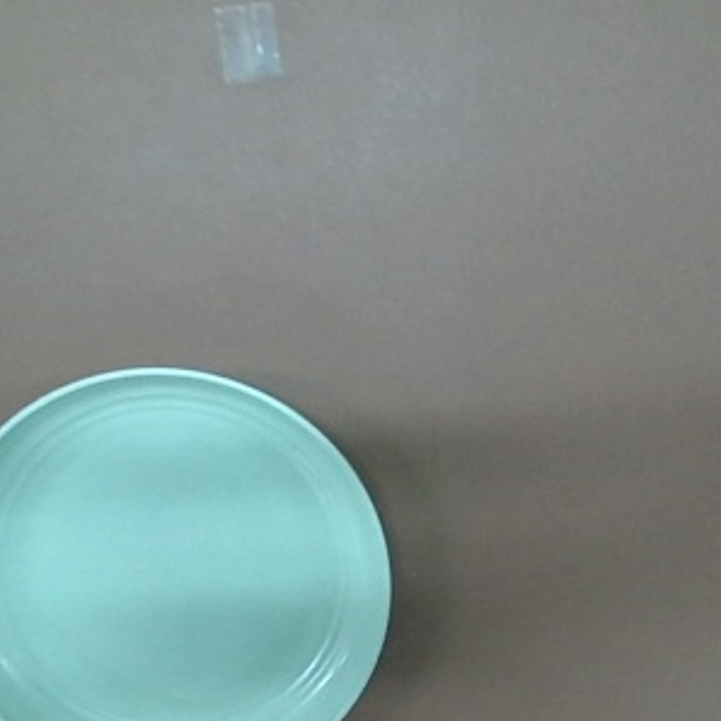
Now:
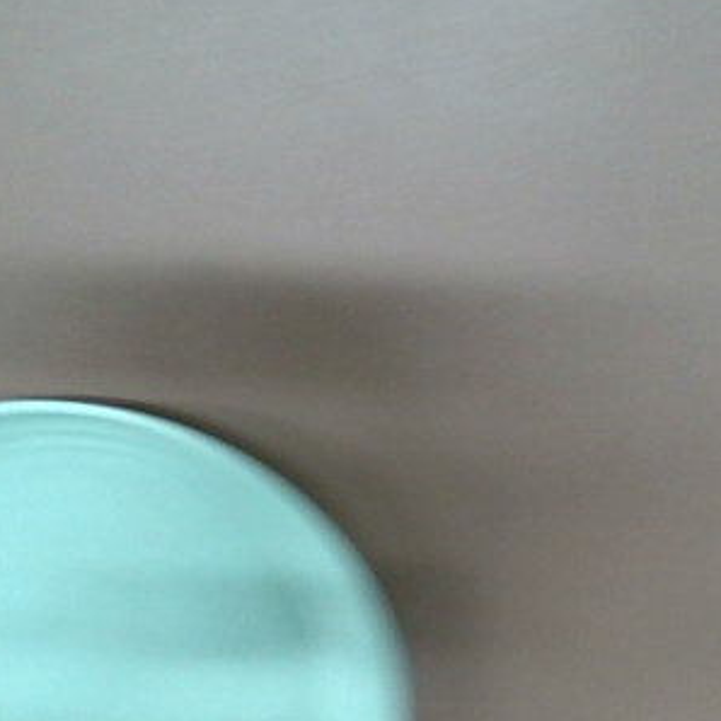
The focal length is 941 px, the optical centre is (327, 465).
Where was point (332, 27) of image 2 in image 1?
[297, 120]
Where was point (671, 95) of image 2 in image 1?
[516, 139]
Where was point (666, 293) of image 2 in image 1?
[533, 265]
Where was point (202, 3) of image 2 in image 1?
[214, 114]
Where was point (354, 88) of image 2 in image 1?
[314, 156]
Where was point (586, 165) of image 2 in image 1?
[468, 188]
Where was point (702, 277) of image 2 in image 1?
[555, 251]
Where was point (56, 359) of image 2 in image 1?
[136, 351]
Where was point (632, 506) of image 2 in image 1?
[534, 413]
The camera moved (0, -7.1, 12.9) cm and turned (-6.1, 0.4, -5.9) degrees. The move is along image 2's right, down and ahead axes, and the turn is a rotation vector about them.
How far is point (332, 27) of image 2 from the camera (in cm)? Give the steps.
In image 1: (297, 120)
Lens distortion: small
Without the rotation = (297, 120) rotated by (6.1, -0.4, 5.9) degrees = (331, 0)
Shift in y = 0 - 27 = -27 px
Pixels from centre = 0 - 465 = -465 px
Depth = (focal length * move down - pixels from centre * move ahead) / shift = (941 * (-7.1) - (-465) * 12.9) / (-27) = (-6681.1 - (-5998.5)) / (-27) = -682.6 / (-27) = 25.3 cm
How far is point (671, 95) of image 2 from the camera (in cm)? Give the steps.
In image 1: (516, 139)
Lens distortion: small
Without the rotation = (516, 139) rotated by (6.1, -0.4, 5.9) degrees = (556, 45)
Shift in x = 556 - 671 = -115 px
Pixels from centre = 556 - 327 = 229 px
Depth = (focal length * move right - pixels from centre * move ahead) / shift = (941 * 0 - 229 * 12.9) / (-115) = (0 - 2954.1) / (-115) = -2954.1 / (-115) = 25.7 cm
